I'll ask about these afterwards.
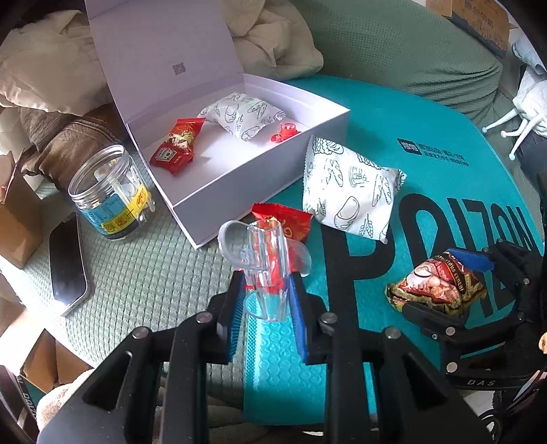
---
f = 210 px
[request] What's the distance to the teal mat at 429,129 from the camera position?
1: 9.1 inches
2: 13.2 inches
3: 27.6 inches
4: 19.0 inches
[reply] 2
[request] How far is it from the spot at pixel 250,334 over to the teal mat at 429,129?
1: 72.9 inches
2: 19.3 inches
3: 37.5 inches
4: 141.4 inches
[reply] 2
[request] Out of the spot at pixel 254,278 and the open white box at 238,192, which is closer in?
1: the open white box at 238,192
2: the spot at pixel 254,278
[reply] 2
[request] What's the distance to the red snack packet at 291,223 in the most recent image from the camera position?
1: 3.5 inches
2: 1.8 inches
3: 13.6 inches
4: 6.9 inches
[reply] 4
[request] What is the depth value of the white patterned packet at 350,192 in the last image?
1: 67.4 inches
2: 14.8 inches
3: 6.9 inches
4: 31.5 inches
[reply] 3
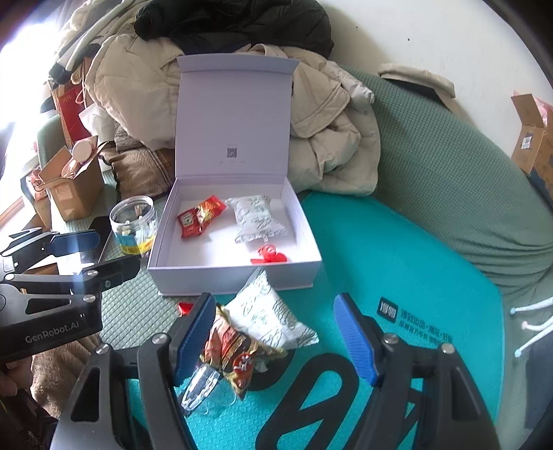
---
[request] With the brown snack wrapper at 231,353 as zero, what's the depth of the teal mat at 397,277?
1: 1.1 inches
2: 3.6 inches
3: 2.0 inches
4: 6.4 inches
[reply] 4
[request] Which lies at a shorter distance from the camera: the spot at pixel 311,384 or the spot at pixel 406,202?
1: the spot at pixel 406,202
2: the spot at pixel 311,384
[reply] 2
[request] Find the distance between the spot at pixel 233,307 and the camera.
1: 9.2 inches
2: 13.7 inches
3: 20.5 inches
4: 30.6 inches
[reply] 1
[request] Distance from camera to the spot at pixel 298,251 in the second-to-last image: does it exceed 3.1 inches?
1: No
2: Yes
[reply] 2
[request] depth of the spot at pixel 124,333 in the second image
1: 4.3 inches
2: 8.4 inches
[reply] 2
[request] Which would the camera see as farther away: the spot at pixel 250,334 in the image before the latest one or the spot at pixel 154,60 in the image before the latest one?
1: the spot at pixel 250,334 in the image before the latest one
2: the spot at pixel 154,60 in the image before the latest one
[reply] 2
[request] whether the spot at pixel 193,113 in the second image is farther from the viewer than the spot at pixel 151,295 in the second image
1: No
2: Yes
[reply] 2
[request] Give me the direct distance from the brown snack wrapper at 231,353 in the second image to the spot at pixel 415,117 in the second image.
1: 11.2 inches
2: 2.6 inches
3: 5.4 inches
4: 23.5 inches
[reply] 4
